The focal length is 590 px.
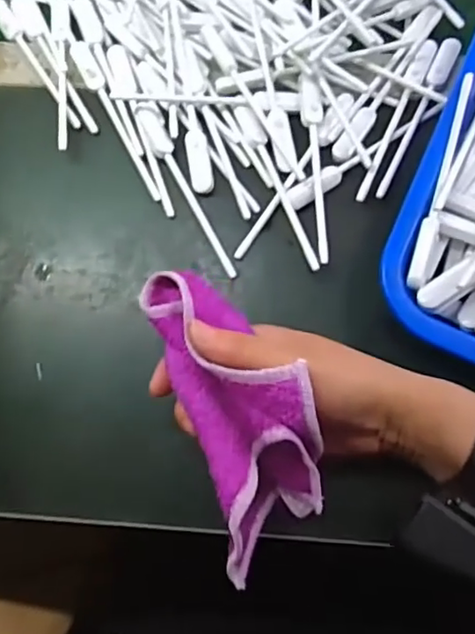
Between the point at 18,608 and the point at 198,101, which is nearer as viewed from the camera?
the point at 198,101

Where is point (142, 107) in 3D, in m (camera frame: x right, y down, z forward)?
(-0.070, -0.155, 0.418)

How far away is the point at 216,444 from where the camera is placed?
1.037ft

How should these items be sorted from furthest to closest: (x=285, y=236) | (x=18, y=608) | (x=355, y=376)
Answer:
(x=18, y=608)
(x=285, y=236)
(x=355, y=376)

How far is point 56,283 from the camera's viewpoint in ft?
1.337

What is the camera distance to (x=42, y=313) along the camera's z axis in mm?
402

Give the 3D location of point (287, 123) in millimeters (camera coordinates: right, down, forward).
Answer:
(35, -138, 404)

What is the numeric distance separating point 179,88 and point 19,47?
0.141 metres

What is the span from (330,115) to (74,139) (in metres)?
0.190

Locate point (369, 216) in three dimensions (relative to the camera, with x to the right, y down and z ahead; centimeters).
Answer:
(8.9, -7.0, 39.4)

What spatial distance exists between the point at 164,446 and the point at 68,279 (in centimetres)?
12.9

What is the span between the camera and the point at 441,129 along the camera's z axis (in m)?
0.368

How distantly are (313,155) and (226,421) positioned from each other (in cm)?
19.4

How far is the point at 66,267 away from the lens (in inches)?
16.15

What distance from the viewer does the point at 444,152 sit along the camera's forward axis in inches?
14.34

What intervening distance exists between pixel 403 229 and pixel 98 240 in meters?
0.207

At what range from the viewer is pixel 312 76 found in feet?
1.321

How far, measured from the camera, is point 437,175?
0.364 m

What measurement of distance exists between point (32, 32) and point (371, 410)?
0.375 meters

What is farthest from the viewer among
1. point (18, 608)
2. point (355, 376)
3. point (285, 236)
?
point (18, 608)

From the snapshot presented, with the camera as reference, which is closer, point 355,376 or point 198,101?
point 355,376

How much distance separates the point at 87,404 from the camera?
0.401m

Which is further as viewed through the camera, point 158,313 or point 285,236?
point 285,236
